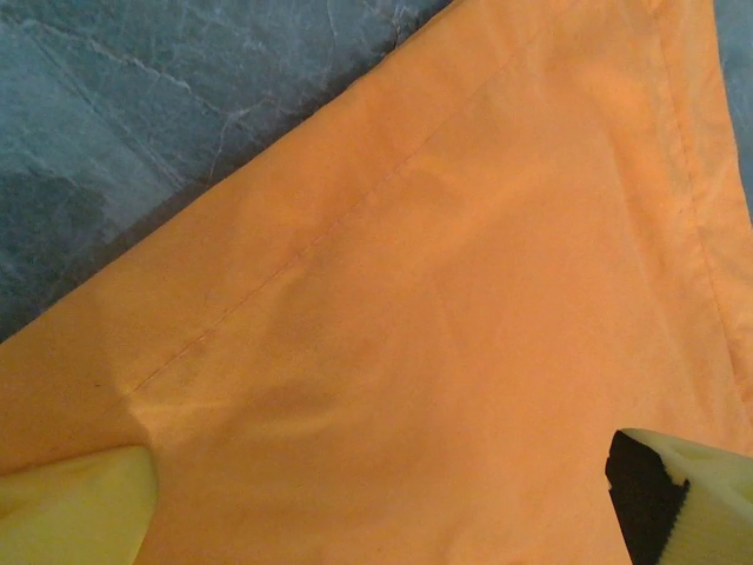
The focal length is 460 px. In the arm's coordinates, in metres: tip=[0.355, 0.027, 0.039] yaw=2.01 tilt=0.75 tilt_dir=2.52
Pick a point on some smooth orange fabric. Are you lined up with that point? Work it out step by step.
Smooth orange fabric: at (380, 356)
Spot straight below the gripper: (308, 415)
Gap right in the image ≈ 0.024 m
Gap up in the image ≈ 0.011 m
Image right, in the arm's axes = (cos(yaw), sin(yaw)) = (cos(2.01), sin(2.01)) = (-0.425, 0.905)
Image up, in the arm's axes = (-sin(yaw), cos(yaw)) = (-0.905, -0.425)
Move = gap right × image right + gap up × image up = 0.024 × (-0.425, 0.905) + 0.011 × (-0.905, -0.425) = (-0.020, 0.017) m
Goal = tip + move = (0.355, 0.027) + (-0.020, 0.017) = (0.335, 0.044) m
Length of the move = √((-0.020)² + 0.017²) = 0.026 m
Lined up (within 0.02 m)? 0.026 ≥ 0.02, so no
